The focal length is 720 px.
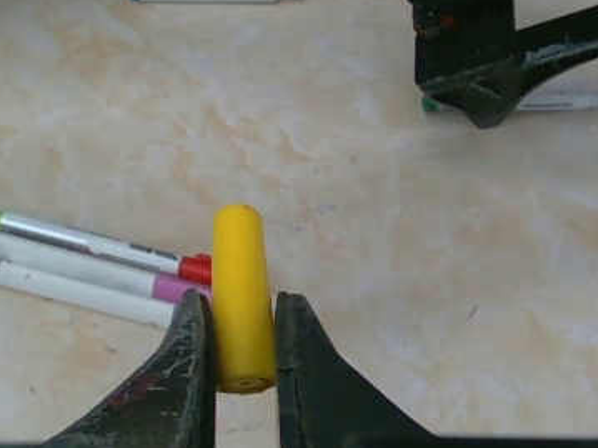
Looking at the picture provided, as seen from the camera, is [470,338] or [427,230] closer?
[470,338]

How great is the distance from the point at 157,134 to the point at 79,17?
0.107m

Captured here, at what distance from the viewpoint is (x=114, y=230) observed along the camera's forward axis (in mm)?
363

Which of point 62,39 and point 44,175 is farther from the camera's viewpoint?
point 62,39

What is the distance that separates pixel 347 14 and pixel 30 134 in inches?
8.31

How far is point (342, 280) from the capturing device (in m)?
0.360

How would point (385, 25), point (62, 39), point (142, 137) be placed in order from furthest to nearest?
point (385, 25), point (62, 39), point (142, 137)

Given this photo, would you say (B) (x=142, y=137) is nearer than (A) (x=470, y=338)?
No

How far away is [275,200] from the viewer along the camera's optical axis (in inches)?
15.03

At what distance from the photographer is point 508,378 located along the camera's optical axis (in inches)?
13.38

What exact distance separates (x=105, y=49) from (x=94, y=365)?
7.91 inches

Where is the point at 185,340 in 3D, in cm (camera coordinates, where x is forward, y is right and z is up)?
(11.2, -1.8, -1.8)

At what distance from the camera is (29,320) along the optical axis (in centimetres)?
33.4

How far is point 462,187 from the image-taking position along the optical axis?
397 mm

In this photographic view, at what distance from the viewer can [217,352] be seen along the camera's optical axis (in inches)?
4.24

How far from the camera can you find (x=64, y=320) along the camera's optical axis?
13.20 inches

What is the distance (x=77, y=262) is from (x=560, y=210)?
25.4 cm

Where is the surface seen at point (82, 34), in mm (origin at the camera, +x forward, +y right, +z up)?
(435, -133, 116)

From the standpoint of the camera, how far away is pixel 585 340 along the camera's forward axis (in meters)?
0.354

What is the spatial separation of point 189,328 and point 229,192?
0.873 feet

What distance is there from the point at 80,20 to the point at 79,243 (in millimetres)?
167

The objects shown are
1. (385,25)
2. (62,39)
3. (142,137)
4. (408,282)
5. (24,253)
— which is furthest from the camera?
(385,25)

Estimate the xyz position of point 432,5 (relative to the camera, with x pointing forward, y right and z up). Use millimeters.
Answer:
(346, 64, 105)
